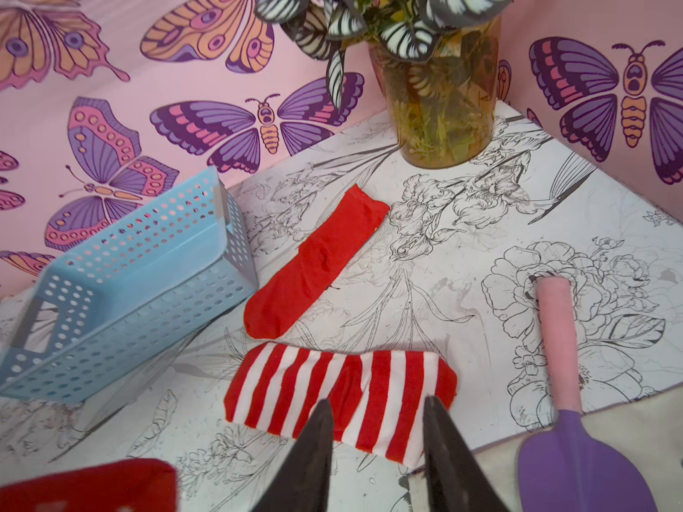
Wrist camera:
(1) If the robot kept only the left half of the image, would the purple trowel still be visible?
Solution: no
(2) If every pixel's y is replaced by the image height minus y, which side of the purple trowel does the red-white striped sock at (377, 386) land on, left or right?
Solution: left
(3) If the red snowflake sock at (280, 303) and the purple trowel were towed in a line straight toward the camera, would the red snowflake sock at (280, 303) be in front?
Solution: no
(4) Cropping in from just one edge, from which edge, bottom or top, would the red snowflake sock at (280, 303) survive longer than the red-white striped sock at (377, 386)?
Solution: bottom
